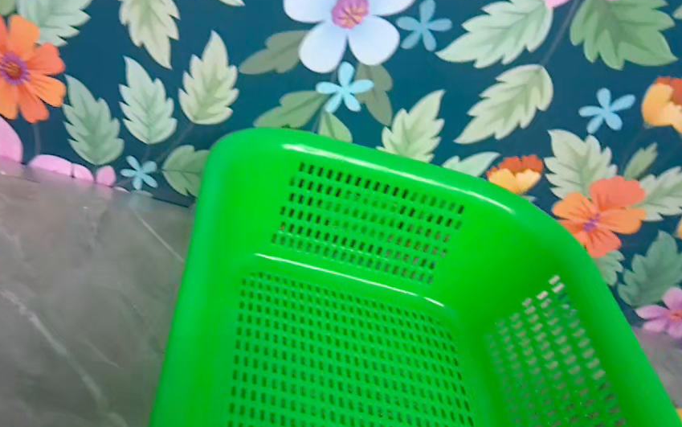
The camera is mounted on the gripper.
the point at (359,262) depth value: 441 millimetres
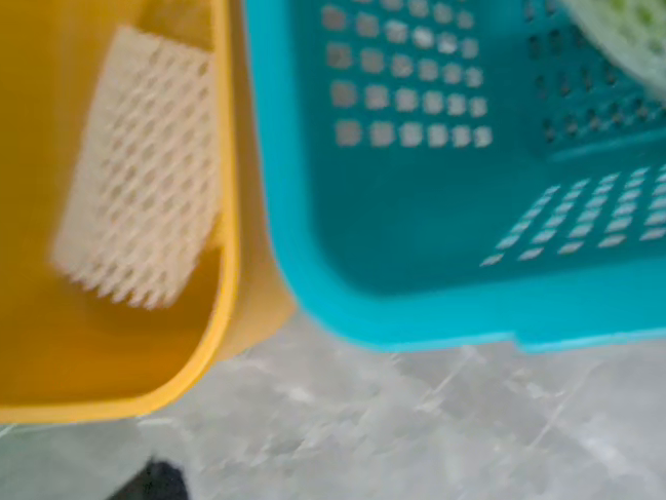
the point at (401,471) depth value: 295 millimetres
